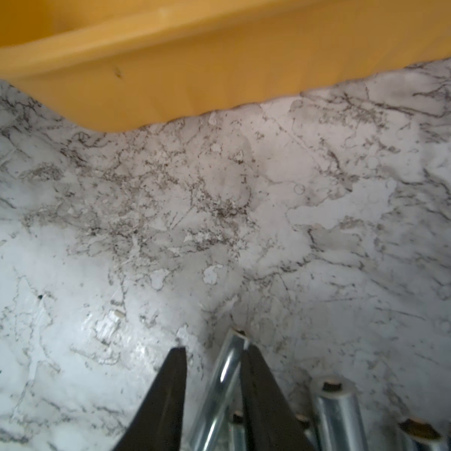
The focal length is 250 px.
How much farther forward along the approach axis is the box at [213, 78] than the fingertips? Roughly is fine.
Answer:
0.04 m.
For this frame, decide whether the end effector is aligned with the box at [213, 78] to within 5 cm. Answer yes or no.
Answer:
No.
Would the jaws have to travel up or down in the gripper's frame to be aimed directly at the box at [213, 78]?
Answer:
Up.
